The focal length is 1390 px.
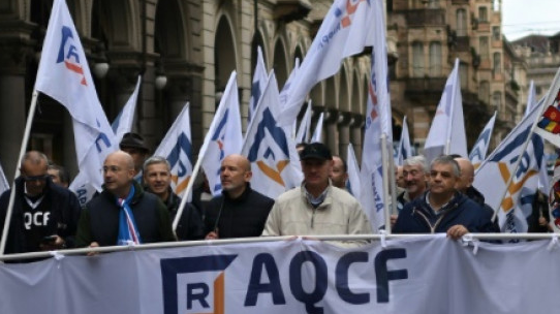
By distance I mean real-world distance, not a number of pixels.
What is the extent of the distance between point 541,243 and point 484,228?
0.84 metres

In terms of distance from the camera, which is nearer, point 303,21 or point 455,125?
point 455,125

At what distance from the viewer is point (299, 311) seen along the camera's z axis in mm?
7593

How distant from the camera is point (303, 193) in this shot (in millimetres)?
8839

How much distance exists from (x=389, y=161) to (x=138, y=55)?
21452 millimetres

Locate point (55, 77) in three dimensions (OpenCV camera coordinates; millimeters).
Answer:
(-1682, -593, 10499)

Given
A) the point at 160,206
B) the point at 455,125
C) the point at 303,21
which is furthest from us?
the point at 303,21

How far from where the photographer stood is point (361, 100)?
5899 centimetres

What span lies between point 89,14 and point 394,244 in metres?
19.7

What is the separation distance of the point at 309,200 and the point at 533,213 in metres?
10.2

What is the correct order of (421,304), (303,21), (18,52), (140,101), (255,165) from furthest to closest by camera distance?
1. (303,21)
2. (140,101)
3. (18,52)
4. (255,165)
5. (421,304)

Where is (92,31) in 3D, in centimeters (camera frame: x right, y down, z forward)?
(-414, -277, 3087)

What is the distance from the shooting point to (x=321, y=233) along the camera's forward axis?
859 cm

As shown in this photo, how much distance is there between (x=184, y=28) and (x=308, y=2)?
36.9 feet

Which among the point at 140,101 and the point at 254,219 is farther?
the point at 140,101

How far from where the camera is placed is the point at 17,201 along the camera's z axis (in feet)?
33.8

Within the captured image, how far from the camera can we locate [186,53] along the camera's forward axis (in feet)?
108

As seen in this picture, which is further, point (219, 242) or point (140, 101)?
point (140, 101)

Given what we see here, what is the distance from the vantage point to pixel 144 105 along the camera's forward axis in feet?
98.0

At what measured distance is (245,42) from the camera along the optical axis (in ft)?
126

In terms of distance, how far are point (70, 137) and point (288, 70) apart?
1740cm

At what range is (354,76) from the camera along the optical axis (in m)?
57.9

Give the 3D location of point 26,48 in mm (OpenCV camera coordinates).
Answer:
(-4327, -1863, 23936)
